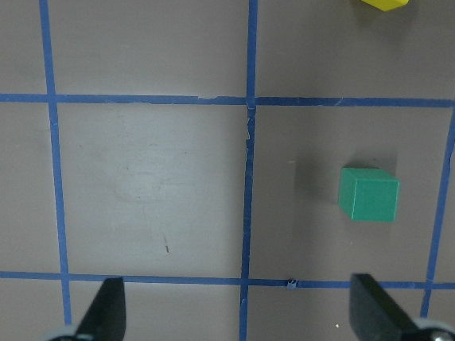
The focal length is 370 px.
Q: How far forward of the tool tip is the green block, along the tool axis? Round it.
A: 25 cm
